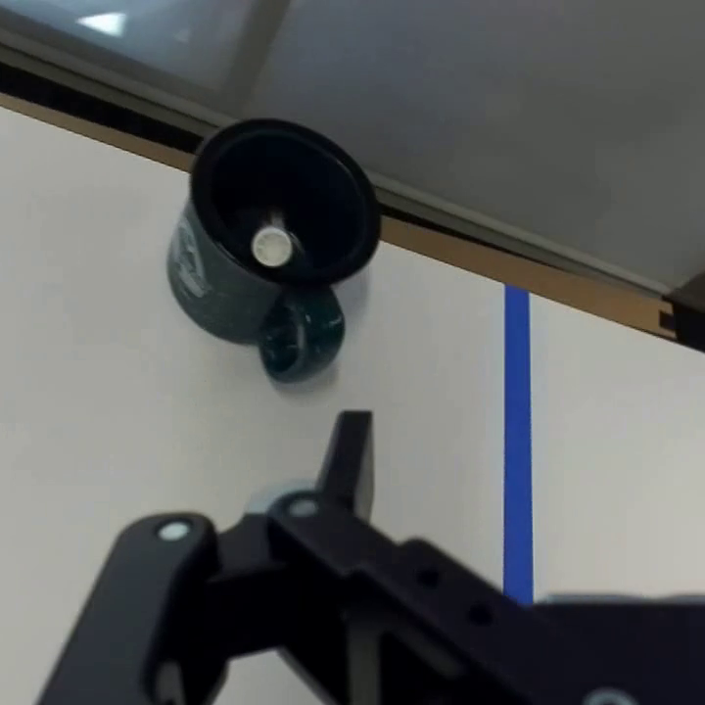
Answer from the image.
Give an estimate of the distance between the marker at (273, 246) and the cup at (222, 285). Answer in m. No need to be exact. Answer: 0.05 meters
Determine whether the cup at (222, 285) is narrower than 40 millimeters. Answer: no
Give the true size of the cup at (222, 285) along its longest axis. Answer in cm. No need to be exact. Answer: 13 centimeters
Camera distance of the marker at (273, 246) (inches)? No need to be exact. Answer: 14 inches
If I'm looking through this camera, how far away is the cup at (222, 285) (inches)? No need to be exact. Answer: 15 inches
